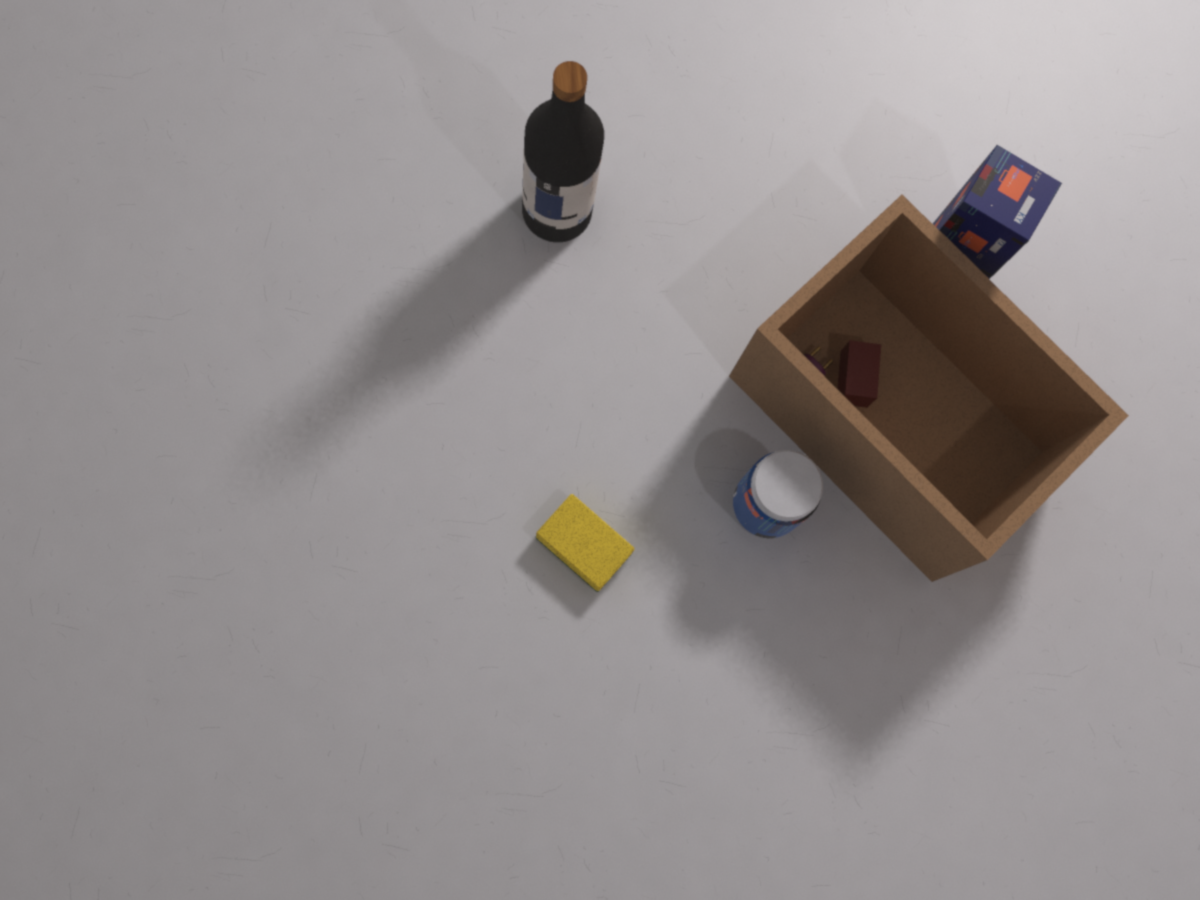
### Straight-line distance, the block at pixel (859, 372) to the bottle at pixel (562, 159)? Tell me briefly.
Close to 0.38 m.

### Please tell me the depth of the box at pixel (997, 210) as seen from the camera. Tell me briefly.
About 1.29 m from the camera.

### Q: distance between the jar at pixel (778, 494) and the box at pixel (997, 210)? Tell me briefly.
Roughly 0.33 m in a straight line.

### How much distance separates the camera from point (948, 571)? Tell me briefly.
1.37 m, roughly.

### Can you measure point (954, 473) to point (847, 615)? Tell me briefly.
I'd say 0.19 m.

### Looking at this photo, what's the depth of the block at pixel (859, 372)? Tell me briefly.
Close to 1.43 m.

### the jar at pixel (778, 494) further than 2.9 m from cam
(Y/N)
N

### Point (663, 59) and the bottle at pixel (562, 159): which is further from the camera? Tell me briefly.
I think point (663, 59).

